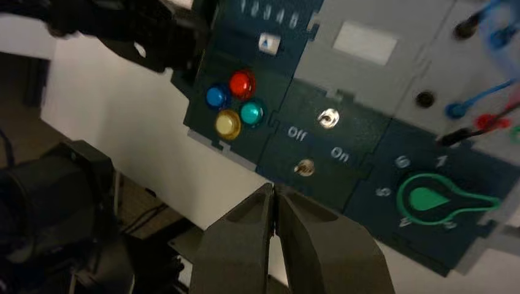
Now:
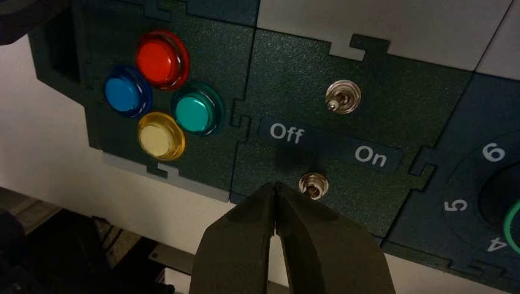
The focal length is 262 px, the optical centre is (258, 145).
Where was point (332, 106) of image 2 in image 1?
[322, 122]
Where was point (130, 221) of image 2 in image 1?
[172, 197]
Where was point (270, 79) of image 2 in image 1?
[294, 103]
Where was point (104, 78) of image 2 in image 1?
[207, 87]
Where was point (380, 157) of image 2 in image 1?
[345, 156]
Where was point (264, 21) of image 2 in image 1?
[297, 75]
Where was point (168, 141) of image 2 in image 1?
[231, 127]
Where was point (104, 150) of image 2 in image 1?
[190, 127]
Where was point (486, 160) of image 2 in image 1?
[398, 166]
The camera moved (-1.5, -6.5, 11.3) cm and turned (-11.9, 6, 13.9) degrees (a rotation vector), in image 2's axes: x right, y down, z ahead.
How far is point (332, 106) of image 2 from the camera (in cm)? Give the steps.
In image 1: (322, 122)
Lens distortion: small
Corrected for the turn = (322, 122) rotated by (11.9, -6, -13.9) degrees = (282, 55)
Disparity in y = 55 - 106 = -51 px
Pixels from centre = 55 - 145 = -90 px
Depth = (focal length × move down - pixels from centre × move ahead) / disparity = (262 × (-6.5) - (-90) × 11.3) / (-51) = (-1703 - (-1017)) / (-51) = -686 / (-51) = 13.5 cm
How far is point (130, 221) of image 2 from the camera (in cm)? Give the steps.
In image 1: (172, 197)
Lens distortion: small
Corrected for the turn = (172, 197) rotated by (11.9, -6, -13.9) degrees = (152, 166)
Disparity in y = 166 - 221 = -55 px
Pixels from centre = 166 - 145 = 21 px
Depth = (focal length × move down - pixels from centre × move ahead) / disparity = (262 × (-6.5) - 21 × 11.3) / (-55) = (-1703 - 237.3) / (-55) = -1940.3 / (-55) = 35.3 cm
